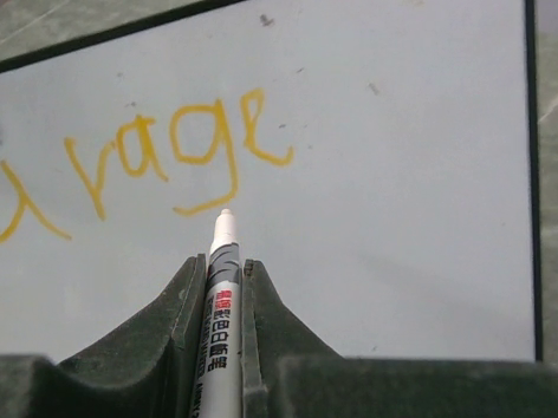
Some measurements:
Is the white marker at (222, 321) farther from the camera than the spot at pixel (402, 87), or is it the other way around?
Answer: the spot at pixel (402, 87)
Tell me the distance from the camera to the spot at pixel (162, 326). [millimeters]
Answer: 93 millimeters
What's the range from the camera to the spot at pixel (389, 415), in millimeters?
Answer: 33 millimeters
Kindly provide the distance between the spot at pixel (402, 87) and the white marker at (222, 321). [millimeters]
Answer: 190 millimeters
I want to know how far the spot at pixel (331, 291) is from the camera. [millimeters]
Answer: 313 millimeters
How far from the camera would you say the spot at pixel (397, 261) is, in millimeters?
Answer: 305 millimeters
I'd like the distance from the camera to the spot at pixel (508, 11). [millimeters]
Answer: 244 millimeters
